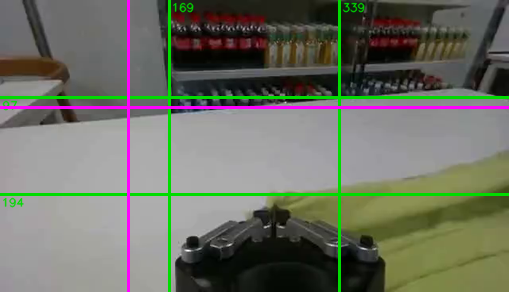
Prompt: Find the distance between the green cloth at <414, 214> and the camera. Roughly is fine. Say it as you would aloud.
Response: twenty-six centimetres

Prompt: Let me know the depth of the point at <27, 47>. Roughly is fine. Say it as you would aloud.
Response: one hundred forty-four centimetres

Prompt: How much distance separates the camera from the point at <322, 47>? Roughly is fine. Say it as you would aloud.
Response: one hundred thirty-nine centimetres

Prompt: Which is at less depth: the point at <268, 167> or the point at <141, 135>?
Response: the point at <268, 167>

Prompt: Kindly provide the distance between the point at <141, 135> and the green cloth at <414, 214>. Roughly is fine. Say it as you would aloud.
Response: forty-two centimetres

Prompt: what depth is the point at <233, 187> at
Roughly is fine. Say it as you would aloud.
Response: thirty-three centimetres

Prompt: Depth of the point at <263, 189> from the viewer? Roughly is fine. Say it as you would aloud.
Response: thirty-three centimetres

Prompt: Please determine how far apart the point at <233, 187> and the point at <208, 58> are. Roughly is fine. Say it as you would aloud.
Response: one hundred five centimetres

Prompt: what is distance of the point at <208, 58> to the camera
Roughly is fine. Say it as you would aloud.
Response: one hundred twenty-four centimetres

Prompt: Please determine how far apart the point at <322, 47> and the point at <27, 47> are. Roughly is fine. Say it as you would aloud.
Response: one hundred sixty-two centimetres

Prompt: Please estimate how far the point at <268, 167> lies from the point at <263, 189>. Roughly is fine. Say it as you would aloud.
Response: five centimetres

